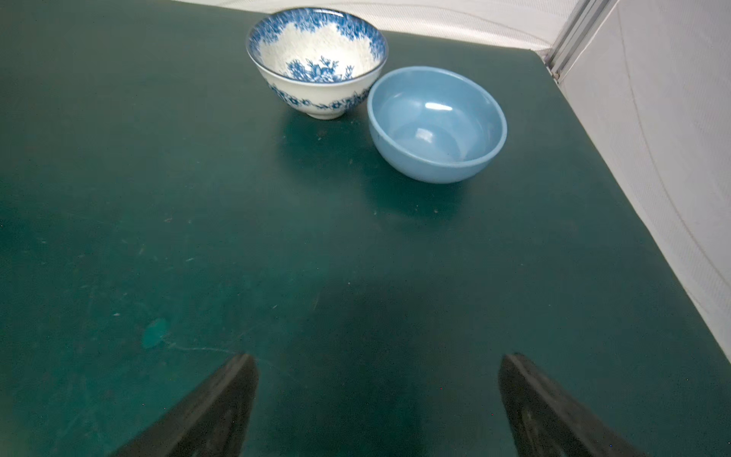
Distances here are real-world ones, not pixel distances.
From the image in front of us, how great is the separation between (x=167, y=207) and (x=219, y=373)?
16.9cm

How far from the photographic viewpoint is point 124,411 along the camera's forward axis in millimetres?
132

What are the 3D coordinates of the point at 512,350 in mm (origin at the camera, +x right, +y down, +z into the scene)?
(95, 81, 175)

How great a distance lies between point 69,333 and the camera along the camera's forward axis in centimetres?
14.5

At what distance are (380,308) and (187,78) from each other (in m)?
0.295

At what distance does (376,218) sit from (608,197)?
0.826 ft

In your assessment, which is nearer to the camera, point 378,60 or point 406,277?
point 406,277

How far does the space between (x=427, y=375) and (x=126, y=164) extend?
271 mm

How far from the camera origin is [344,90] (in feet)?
0.710

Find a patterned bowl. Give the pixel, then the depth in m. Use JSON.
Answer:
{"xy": [316, 59], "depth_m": 0.267}

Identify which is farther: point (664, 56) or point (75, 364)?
point (664, 56)

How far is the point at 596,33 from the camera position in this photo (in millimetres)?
367

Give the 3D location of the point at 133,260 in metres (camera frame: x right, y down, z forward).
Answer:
(-0.159, 0.023, 0.169)

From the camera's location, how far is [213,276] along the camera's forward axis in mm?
171

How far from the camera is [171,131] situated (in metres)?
0.229

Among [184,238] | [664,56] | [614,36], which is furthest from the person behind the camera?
[614,36]

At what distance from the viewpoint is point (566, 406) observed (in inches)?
2.88

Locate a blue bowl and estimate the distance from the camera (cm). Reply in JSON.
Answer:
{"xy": [435, 123], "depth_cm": 26.5}

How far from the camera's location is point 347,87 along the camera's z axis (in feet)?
0.707
